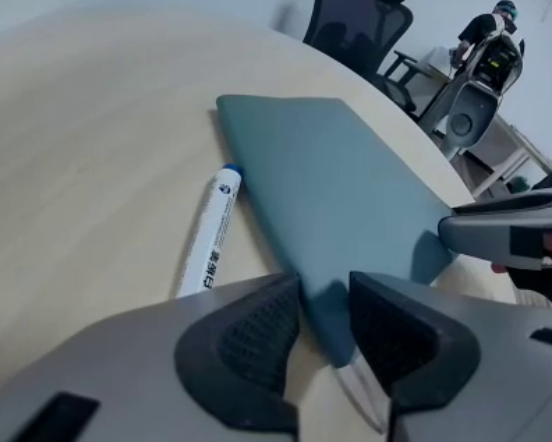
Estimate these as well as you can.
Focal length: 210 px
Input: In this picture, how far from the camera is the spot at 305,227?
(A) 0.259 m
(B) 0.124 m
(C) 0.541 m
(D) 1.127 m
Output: B
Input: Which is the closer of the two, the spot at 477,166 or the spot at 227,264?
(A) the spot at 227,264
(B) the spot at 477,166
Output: A
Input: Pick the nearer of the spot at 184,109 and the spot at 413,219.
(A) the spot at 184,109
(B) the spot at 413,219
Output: B
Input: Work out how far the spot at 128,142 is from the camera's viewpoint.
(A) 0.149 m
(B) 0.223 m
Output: A
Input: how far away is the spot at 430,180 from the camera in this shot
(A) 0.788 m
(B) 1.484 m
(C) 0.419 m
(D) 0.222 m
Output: D
